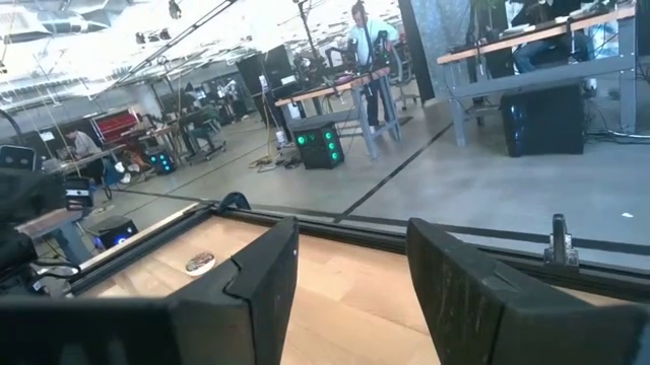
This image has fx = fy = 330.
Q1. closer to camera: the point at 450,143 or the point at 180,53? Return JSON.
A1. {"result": "point at 450,143"}

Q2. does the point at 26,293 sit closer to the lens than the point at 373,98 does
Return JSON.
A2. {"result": true}

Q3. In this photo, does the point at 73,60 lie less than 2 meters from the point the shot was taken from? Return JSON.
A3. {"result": false}

